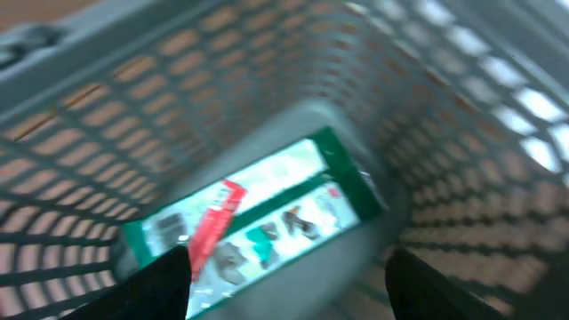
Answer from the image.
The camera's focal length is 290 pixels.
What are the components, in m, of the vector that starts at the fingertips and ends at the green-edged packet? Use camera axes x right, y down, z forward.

0.010, 0.023, 0.275

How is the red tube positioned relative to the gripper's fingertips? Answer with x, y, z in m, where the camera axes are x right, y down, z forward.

-0.092, 0.042, 0.263

